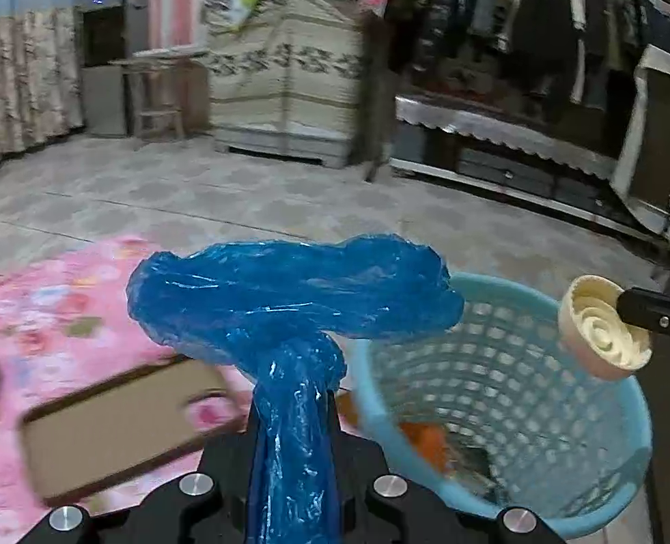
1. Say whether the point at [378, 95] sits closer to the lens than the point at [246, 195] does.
no
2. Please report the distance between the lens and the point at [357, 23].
approx. 1.68 m
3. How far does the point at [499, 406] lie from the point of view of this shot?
approx. 0.42 m
